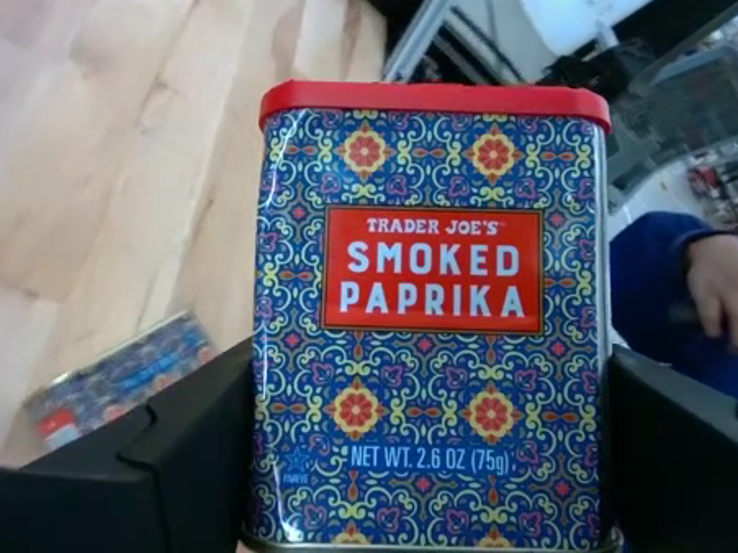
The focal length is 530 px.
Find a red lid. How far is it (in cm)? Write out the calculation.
Position in the image: (297, 94)
Edge pixels: (262, 103), (607, 107)
Apparent size = √((607 - 262)² + (107 - 103)²) = 345 px
Actual size ≈ 6.0 cm
Distance = focal length · actual size / apparent size = 530 · 6.0 / 345 = 9.2 cm
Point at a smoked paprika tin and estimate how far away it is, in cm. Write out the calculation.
Position in the image: (431, 288)
Edge pixels: (255, 315), (605, 317)
Apparent size = √((605 - 255)² + (317 - 315)²) = 350 px
Actual size ≈ 5.6 cm
Distance = focal length · actual size / apparent size = 530 · 5.6 / 350 = 8.5 cm
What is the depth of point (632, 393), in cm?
8.2
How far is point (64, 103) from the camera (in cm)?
27.1
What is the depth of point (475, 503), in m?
0.08
